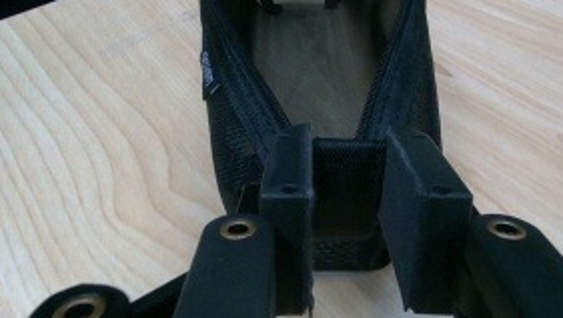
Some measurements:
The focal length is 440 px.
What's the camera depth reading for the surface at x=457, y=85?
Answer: About 23.7cm
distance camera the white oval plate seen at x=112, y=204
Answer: White oval plate not visible
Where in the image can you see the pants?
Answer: No pants in view
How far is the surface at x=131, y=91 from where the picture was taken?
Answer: About 24.4cm
